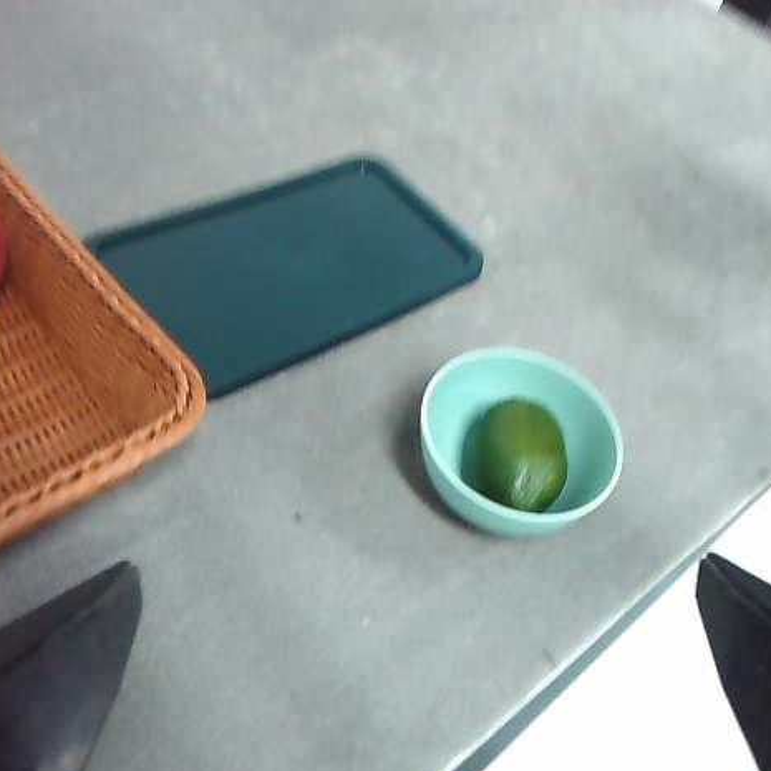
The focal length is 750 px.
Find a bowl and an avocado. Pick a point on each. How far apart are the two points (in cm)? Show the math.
Bowl: at (596, 433), depth ≈ 46.1 cm
Avocado: at (521, 455), depth ≈ 43.6 cm
Gap in the image plane ≈ 5.0 cm
Depth gap = 46.1 - 43.6 = 2.5 cm
Straight-line distance = sqrt(gap in the image plane^2 + depth gap^2) = sqrt(5.0^2 + 2.5^2) = 5.6 cm
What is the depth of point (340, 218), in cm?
59.7
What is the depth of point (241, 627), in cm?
38.5
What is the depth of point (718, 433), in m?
0.54
